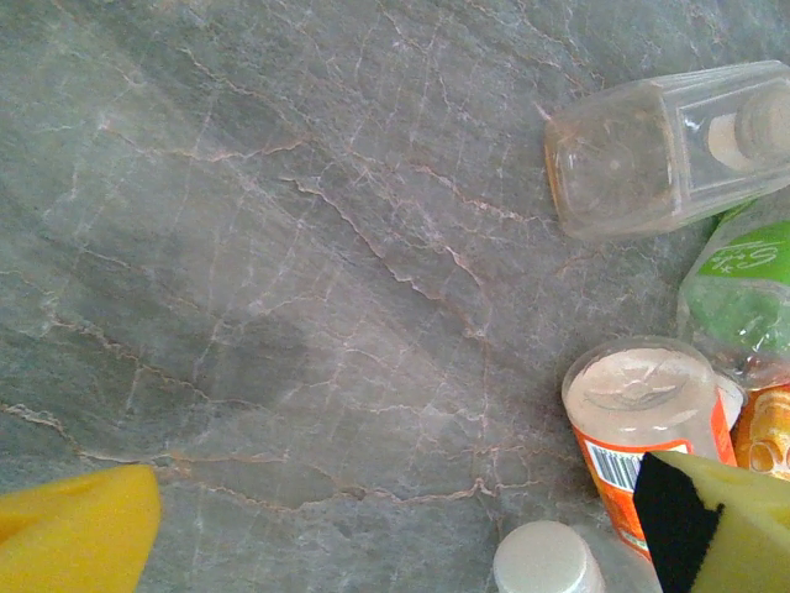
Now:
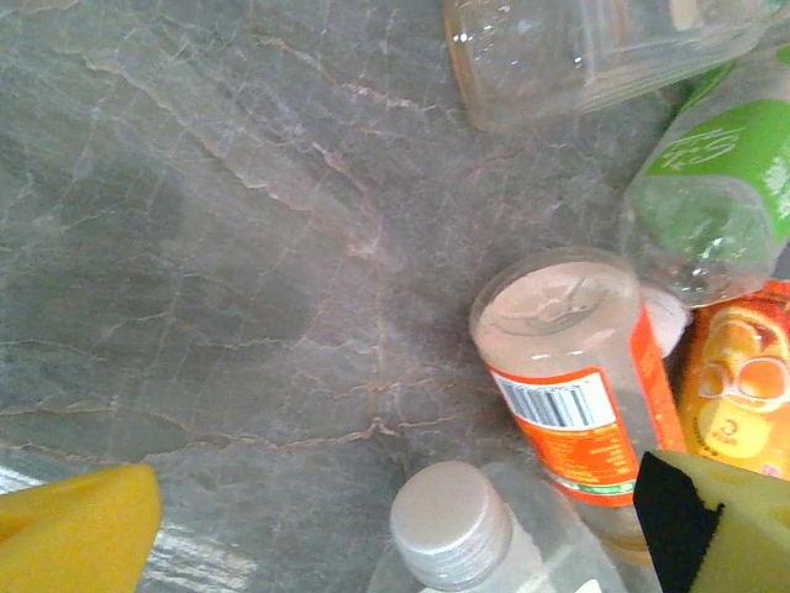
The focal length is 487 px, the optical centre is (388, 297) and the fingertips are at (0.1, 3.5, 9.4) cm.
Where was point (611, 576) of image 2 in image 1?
out of view
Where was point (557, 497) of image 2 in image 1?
[633, 559]
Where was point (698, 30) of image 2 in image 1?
[747, 173]
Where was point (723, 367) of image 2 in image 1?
[772, 445]
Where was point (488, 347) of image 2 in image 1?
[583, 419]
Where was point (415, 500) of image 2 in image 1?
[518, 554]
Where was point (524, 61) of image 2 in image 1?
[614, 189]
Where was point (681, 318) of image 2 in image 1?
[740, 400]
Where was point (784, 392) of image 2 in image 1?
out of view
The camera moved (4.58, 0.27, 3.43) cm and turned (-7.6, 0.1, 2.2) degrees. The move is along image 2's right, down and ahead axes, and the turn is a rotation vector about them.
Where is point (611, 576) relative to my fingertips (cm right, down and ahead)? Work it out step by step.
Match in image 1: out of view, so can't triangulate
Depth ~ 18.8 cm
Right of the camera ~ 8.7 cm
Down from the camera ~ 10.9 cm
From the fingertips = (right, down, depth) - fingertips = (8.7, 10.9, 18.8) - (0.1, 3.5, 9.4) = (8.6, 7.4, 9.4) cm
Between the fingers? no
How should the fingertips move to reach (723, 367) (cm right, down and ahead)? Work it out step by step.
Match in image 1: (772, 445)
Lens distortion: small
Without the rotation = (772, 445) rotated by (7.6, -0.1, -2.2) degrees = (764, 362)
Shift in x = 764 - 723 = 41 px
Pixels from centre = 764 - 388 = 376 px
Depth = (focal length * move right - pixels from centre * move ahead) / shift = (487 * 4.58 - 376 * 3.43) / 41 = (2230.46 - 1289.68) / 41 = 940.78 / 41 = 22.9 cm
Right of the camera ~ 16.0 cm
Down from the camera ~ 3.3 cm
From the fingertips = (right, down, depth) - fingertips = (16.0, 3.3, 22.9) - (0.1, 3.5, 9.4) = (15.9, -0.2, 13.5) cm
Between the fingers? no
